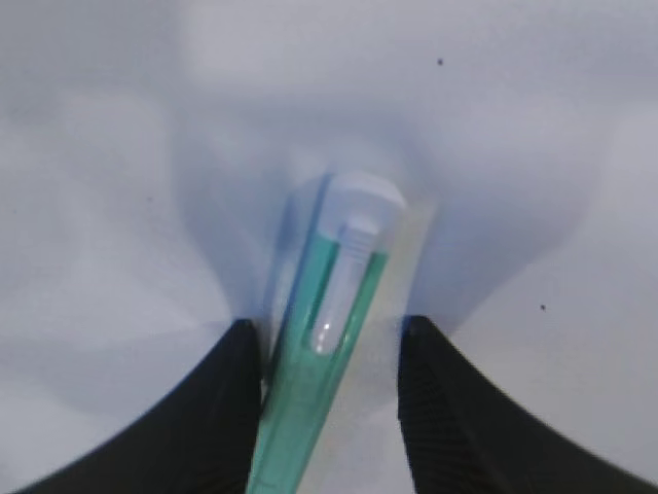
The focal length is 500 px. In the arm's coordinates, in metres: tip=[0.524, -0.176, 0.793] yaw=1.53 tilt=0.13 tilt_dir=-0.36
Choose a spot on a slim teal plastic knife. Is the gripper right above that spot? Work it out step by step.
Slim teal plastic knife: pixel (351, 241)
Spot straight below the gripper: (326, 333)
Error right in the image ≈ 0.005 m
Error up in the image ≈ 0.033 m
Image right, in the arm's axes = (cos(yaw), sin(yaw)) = (cos(1.53), sin(1.53)) = (0.041, 0.999)
Image up, in the arm's axes = (-sin(yaw), cos(yaw)) = (-0.999, 0.041)
Move = error right × image right + error up × image up = 0.005 × (0.041, 0.999) + 0.033 × (-0.999, 0.041) = (-0.033, 0.006) m
New position = tip + move = (0.524, -0.176) + (-0.033, 0.006) = (0.491, -0.170) m
Distance to move = √((-0.033)² + 0.006²) = 0.034 m
Lined up (within 0.02 m)? 0.034 ≥ 0.02, so no
